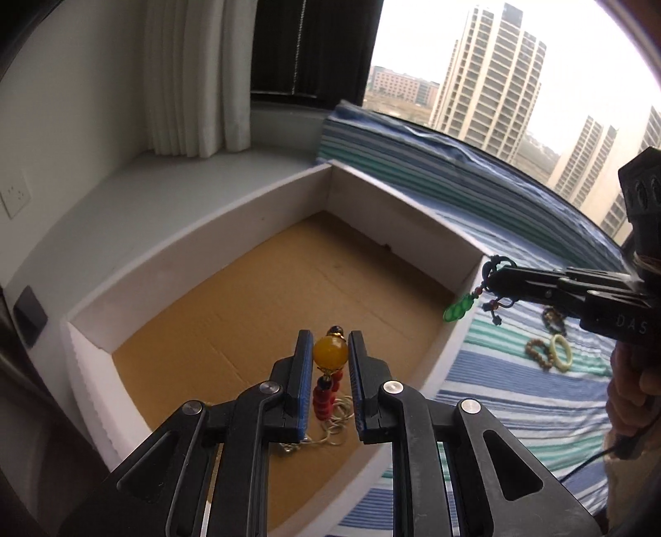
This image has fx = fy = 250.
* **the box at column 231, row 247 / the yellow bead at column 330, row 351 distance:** 28.6 centimetres
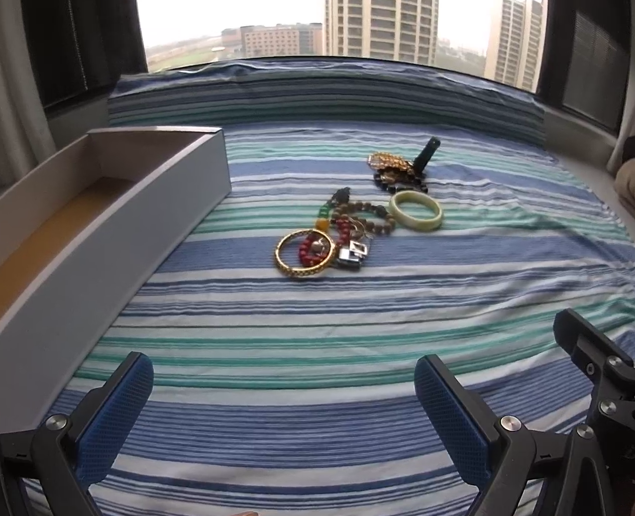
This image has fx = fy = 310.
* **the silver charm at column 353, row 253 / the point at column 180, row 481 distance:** 27.2 centimetres
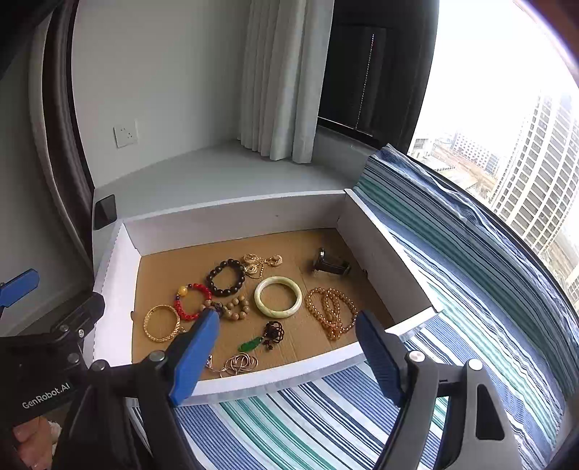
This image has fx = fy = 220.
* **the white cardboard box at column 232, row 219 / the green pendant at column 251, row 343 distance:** 22.8 centimetres
